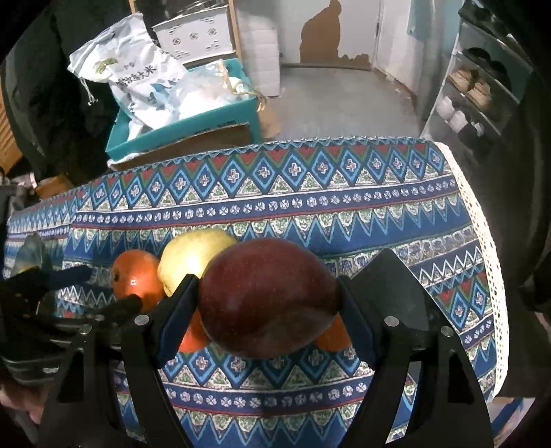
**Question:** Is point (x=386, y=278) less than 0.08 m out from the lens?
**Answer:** No.

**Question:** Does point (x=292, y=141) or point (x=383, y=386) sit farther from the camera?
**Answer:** The more distant is point (x=292, y=141).

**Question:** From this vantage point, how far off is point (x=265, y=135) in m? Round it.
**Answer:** Estimated at 0.49 m.

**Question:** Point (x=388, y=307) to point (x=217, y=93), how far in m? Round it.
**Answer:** Around 0.47 m, point to point.

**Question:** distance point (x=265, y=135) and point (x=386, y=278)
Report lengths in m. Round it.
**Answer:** About 0.42 m.

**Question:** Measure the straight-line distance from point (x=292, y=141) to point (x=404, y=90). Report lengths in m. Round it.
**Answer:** They're about 1.42 m apart.

